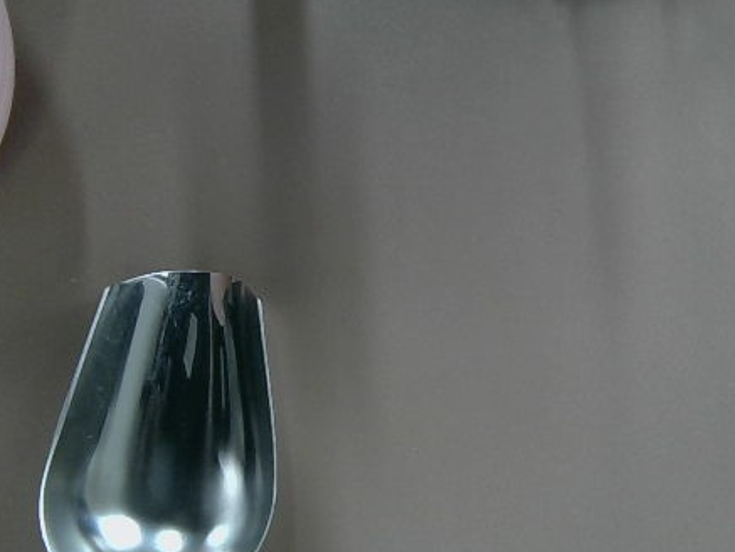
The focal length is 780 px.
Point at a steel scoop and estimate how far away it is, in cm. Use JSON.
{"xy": [158, 483], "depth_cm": 31.6}
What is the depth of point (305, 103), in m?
0.355
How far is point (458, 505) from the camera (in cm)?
35.0
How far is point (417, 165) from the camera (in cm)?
35.4
